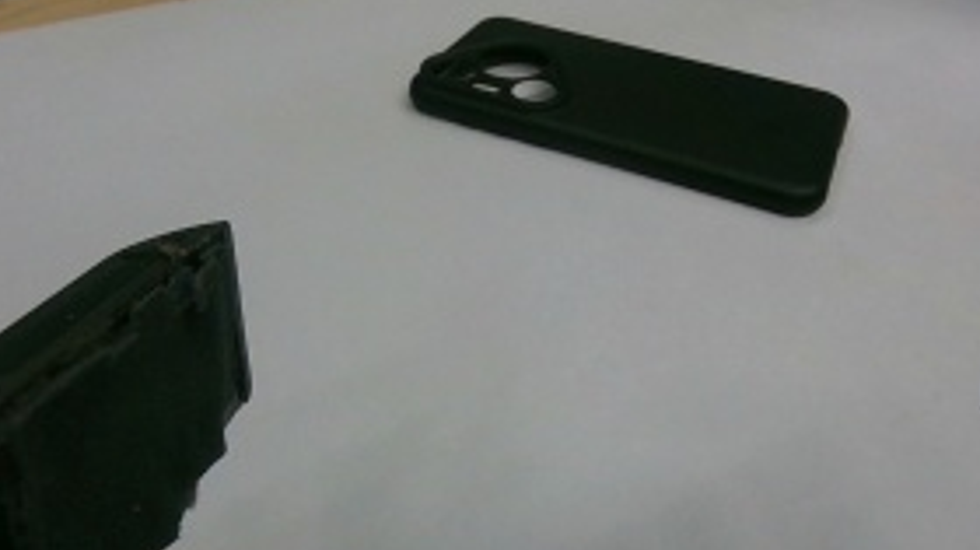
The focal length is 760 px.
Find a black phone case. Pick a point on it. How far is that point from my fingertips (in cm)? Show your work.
Where the fingertips would meet: pixel (610, 278), depth ≈ 11.4 cm
Black phone case: pixel (645, 113), depth ≈ 29.0 cm
Forward = object depth - fingertip depth = 29.0 - 11.4 = 17.6 cm
Right of the fingertips ≈ 2.8 cm
Down from the fingertips ≈ -5.1 cm
Distance = √(forward² + right² + down²) = √(17.6² + 2.8² + (-5.1)²) = 18.5 cm
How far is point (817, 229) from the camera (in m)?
0.256
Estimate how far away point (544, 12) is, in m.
0.377
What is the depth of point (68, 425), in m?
0.061
